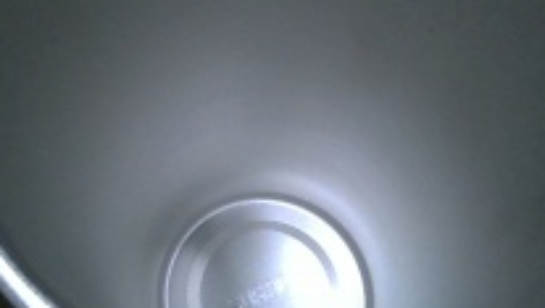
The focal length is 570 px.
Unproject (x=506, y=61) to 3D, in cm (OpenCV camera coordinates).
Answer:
(3.5, -1.4, 8.9)

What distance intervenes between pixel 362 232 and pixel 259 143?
3.0cm

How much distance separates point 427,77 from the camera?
10.1cm

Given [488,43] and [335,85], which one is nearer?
[488,43]

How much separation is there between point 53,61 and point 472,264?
72 millimetres

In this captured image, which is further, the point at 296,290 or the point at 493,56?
the point at 296,290

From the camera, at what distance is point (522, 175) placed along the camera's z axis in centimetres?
8.8

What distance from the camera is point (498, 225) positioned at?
0.297 ft

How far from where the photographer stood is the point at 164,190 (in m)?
0.125

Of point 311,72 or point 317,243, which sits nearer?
point 311,72

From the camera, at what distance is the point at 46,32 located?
0.082 meters

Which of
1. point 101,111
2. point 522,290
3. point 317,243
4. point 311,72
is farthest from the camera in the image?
point 317,243

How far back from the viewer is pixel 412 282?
11.1cm

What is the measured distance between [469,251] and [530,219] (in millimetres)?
14

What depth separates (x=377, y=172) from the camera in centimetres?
12.3

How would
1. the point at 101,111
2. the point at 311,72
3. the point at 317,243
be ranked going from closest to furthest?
the point at 101,111 < the point at 311,72 < the point at 317,243

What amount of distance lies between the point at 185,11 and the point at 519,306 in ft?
0.220

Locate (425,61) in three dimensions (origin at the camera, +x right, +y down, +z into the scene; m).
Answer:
(0.026, -0.016, 0.100)

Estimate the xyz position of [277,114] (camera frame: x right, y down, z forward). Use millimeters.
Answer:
(1, -9, 127)

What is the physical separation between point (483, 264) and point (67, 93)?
6.9 cm

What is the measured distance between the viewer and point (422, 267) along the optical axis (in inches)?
4.28

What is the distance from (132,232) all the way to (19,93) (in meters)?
0.044

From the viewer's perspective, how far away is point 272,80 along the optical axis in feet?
0.391
